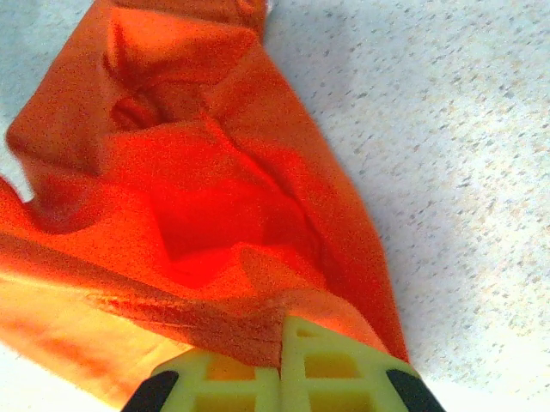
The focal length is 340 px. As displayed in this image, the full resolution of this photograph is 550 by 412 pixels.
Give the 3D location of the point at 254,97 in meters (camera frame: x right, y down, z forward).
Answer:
(-0.016, -0.085, 0.253)

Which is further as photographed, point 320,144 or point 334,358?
point 320,144

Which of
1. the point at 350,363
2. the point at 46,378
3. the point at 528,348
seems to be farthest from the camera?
the point at 46,378

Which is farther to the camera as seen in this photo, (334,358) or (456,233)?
(456,233)

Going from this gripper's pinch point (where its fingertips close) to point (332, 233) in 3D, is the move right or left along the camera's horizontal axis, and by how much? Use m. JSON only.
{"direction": "right", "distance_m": 0.039}

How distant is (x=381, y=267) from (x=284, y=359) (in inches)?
7.58

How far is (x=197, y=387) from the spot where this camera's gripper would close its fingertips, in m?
0.038

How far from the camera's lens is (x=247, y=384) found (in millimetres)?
60

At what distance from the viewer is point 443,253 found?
0.807ft

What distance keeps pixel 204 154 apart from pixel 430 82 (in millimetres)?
177

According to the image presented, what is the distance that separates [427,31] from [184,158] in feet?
0.677

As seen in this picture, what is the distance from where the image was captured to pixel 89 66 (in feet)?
0.963

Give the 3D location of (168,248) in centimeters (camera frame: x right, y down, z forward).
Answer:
(-8.1, 2.9, 25.3)

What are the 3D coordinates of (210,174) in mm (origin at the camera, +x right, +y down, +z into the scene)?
(-49, -26, 250)

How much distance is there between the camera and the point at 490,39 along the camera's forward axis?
0.786 ft

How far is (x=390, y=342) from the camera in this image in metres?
0.246

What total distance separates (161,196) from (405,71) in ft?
0.685

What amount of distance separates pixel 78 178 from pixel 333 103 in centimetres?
21.9

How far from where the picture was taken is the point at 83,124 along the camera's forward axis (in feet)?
0.961

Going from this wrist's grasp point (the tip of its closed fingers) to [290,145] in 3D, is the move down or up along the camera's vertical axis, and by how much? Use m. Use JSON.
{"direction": "up", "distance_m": 0.082}

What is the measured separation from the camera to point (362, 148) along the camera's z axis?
0.866 ft

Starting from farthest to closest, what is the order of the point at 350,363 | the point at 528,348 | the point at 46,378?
1. the point at 46,378
2. the point at 528,348
3. the point at 350,363

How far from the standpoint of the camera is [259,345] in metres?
0.073

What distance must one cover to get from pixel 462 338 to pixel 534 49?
8.27 inches

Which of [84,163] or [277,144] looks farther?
[84,163]

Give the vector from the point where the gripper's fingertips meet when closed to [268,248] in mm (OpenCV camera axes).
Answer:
(-7, -5, 159)

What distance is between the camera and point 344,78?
269 millimetres
